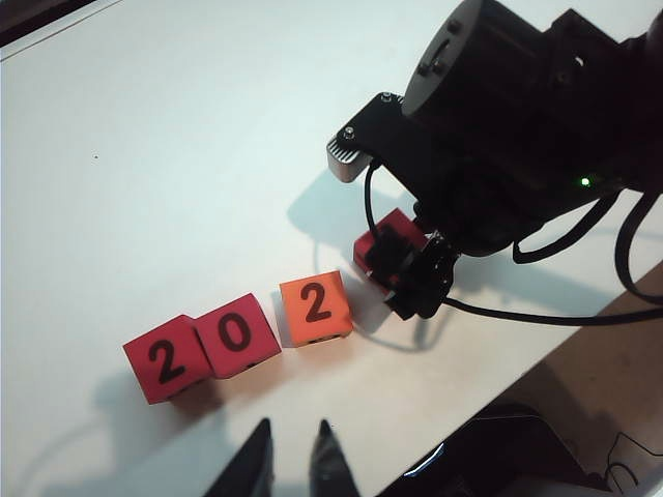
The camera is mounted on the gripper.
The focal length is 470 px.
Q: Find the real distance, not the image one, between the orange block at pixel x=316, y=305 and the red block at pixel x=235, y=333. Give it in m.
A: Close to 0.068 meters.
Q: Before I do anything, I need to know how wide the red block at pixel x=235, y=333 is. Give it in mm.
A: About 52 millimeters.
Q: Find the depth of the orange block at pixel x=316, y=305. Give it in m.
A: It's roughly 0.382 meters from the lens.
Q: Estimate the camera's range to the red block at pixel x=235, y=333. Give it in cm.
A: The depth is 37.3 centimeters.
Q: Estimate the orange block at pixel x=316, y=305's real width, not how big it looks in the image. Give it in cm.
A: Probably around 5.1 centimeters.
